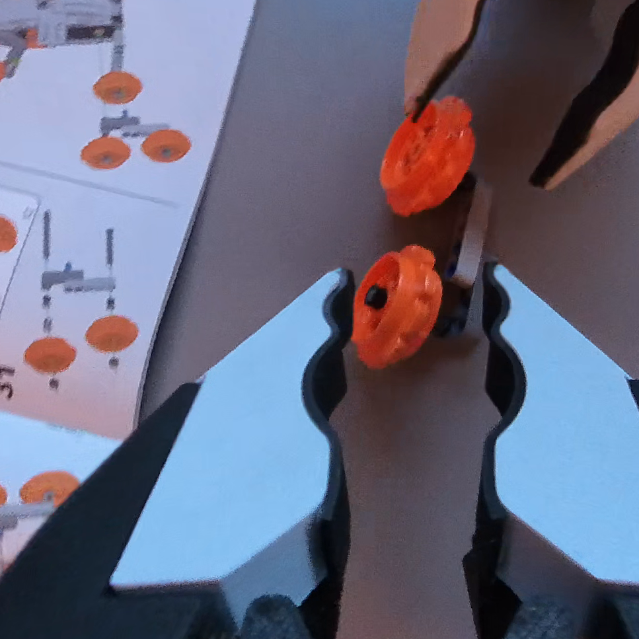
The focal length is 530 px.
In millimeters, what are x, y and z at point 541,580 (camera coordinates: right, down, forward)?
(29, 33, 63)

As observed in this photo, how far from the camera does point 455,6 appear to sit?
0.409 ft

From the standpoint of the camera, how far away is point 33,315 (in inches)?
7.86

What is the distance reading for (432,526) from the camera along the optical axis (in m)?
0.17

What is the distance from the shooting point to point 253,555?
69mm

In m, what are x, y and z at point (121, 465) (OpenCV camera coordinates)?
(-0.027, 0.022, 0.086)

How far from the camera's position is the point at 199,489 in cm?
7.9

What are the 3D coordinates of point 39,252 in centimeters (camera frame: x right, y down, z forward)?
(-8.9, -2.2, 20.2)

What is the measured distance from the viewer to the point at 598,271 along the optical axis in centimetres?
16.9

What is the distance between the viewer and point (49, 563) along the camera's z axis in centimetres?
7.3

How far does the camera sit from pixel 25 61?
0.701 ft

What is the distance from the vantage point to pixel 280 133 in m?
0.20
